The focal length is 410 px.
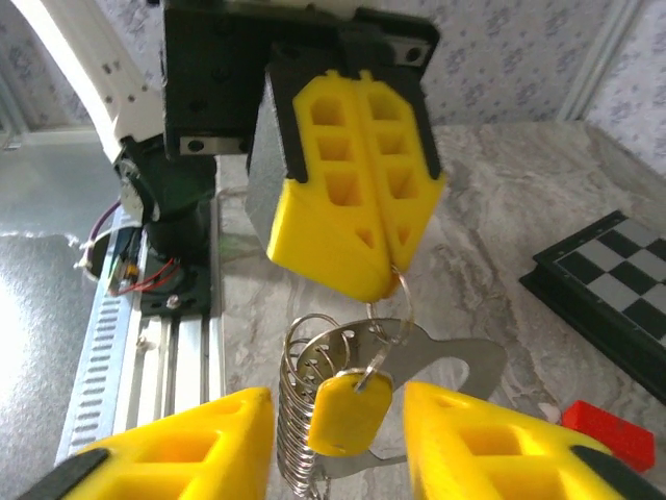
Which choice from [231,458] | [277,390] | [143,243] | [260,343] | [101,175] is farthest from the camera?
[101,175]

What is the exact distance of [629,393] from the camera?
392 mm

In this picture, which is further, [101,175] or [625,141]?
[625,141]

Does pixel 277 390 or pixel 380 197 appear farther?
pixel 277 390

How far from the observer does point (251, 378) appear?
1.235 feet

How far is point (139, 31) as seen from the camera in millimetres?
579

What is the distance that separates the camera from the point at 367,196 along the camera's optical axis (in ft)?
0.367

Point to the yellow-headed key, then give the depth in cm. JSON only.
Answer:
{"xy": [340, 413], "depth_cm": 11.4}

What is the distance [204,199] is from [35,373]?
0.220m

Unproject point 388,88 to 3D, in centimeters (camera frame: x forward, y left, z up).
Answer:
(12.5, -1.7, 5.0)

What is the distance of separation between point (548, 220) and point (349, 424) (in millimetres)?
553

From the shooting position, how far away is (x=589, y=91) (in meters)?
0.805

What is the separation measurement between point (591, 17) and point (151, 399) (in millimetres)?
907

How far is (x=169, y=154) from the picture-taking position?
160 millimetres

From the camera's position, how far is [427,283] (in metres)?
0.473

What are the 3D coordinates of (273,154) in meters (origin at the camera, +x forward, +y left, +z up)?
(0.113, 0.017, 0.027)

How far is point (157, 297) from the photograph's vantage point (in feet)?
1.390

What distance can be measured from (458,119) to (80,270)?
705mm
